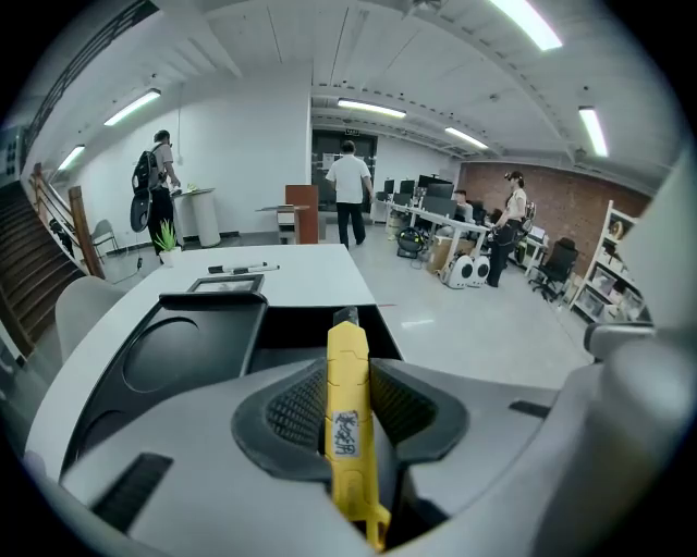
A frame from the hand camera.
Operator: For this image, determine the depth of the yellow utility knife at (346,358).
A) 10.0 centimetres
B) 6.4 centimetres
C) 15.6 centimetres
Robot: A)
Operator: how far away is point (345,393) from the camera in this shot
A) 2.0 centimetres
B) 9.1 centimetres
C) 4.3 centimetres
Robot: B)
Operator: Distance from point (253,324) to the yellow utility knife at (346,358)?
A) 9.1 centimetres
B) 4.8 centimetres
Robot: A)
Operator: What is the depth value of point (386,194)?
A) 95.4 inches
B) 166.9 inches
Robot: B)
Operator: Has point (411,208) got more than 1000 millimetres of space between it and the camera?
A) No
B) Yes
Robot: B)
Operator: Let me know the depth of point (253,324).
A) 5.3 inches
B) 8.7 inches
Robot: A)
